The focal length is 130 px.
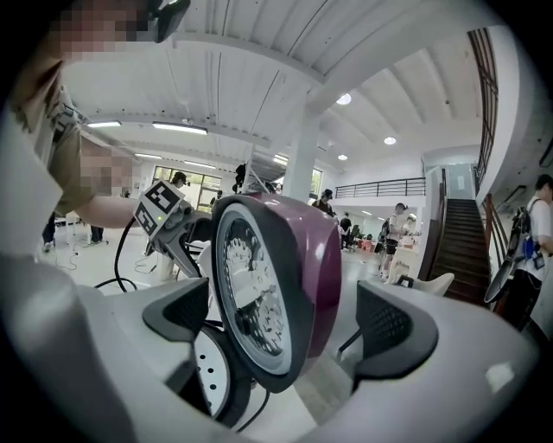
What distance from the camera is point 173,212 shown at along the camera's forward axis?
0.198 meters

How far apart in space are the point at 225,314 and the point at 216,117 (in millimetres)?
3007

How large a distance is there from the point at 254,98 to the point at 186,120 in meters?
1.281

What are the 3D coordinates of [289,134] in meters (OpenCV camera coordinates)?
(0.157, -1.407, 1.969)

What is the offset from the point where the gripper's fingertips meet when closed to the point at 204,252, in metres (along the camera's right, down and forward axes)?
(-0.500, 0.175, 0.669)

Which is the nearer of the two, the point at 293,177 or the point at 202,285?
the point at 202,285

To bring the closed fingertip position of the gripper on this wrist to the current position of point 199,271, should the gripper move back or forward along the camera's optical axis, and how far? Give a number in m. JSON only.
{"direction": "forward", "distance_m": 0.087}

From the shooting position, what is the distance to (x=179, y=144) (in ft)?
10.396

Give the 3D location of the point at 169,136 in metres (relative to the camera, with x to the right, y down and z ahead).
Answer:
(-3.171, -2.336, 2.667)

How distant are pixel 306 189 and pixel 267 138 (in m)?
2.050

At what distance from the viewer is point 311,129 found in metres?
1.350

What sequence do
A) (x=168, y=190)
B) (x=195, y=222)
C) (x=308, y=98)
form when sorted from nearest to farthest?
(x=168, y=190) → (x=195, y=222) → (x=308, y=98)

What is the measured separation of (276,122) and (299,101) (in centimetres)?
69.7

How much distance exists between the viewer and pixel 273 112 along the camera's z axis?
70.70 inches

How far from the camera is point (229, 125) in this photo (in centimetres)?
228.2

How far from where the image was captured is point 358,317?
0.075m

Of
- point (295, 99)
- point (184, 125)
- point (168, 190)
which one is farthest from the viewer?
point (184, 125)

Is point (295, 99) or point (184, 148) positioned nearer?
point (295, 99)

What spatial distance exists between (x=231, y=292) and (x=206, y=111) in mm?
2944

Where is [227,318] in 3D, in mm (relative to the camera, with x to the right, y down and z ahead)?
(-105, 200, 209)

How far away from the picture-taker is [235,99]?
1.554 m

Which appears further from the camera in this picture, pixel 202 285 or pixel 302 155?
pixel 302 155

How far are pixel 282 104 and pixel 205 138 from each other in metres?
2.478

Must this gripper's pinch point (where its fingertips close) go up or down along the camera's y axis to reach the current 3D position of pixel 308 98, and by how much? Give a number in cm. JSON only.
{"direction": "up", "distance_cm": 154.8}

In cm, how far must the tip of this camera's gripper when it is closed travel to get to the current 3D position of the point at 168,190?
24.4

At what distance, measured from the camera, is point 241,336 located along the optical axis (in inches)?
6.26

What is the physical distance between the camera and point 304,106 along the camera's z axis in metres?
1.296
